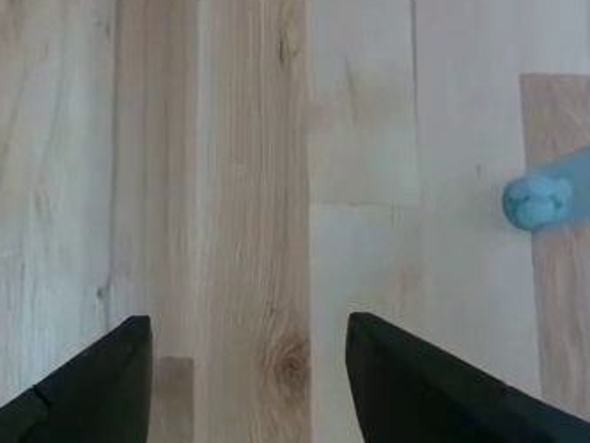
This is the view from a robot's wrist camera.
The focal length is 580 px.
Not the pixel distance, the real one: how far is the spot at pixel (153,399) from the spot at pixel (248,225), in cm? Format: JSON

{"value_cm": 7.5}

What is the distance between the spot at pixel (325,348) and the spot at pixel (77,403), measured point to point, in cm? Format: JSON

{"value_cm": 16.2}

Which is nearest the camera out of the spot at pixel (325,348) and the spot at pixel (77,403)? Format: JSON

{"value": "spot at pixel (77,403)"}

Estimate the distance between the camera and the spot at pixel (153,399). Answer in cm. Format: JSON

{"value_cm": 20.5}

how far is the spot at pixel (578,330) from the spot at pixel (309,286) in real life
Answer in cm. Format: JSON

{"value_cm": 10.6}

which is deeper the spot at pixel (309,286) or the spot at pixel (582,71)
Format: JSON

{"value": "spot at pixel (582,71)"}

